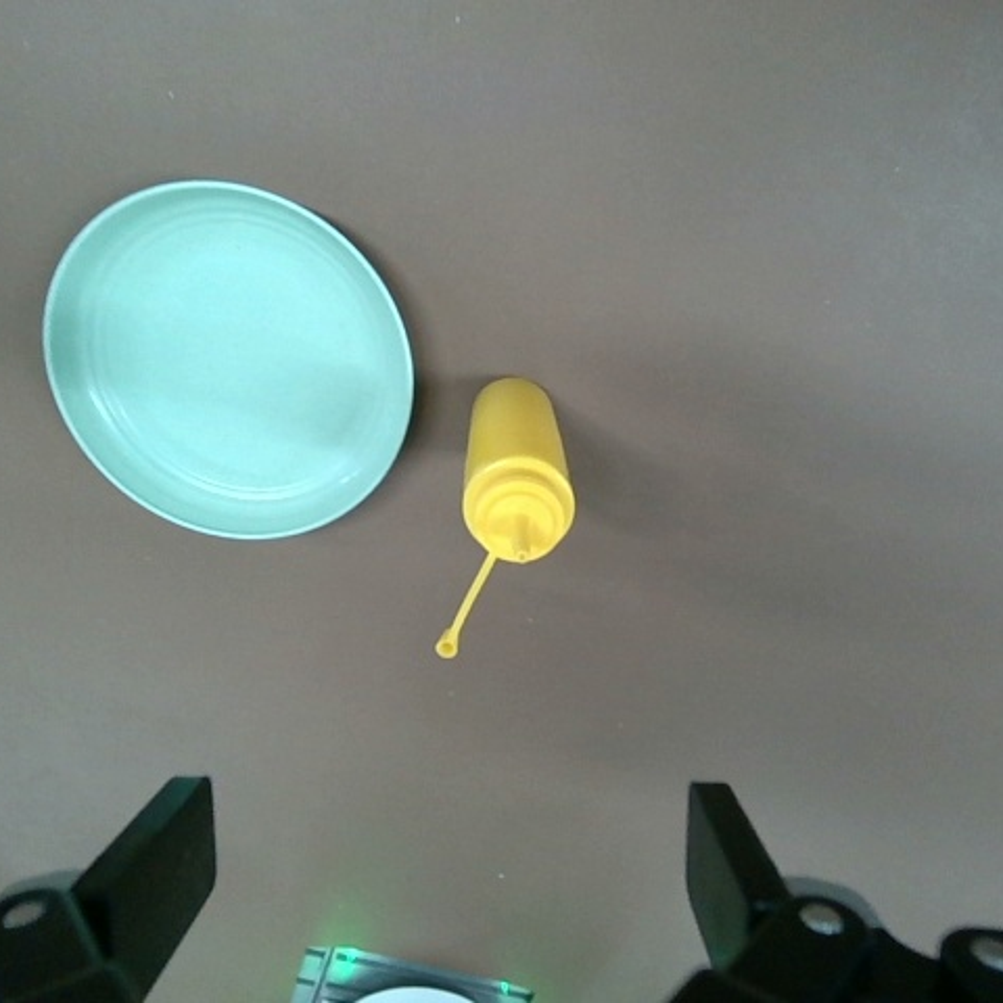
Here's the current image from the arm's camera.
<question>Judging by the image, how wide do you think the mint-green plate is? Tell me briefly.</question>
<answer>The mint-green plate is approximately 0.200 m in width.</answer>
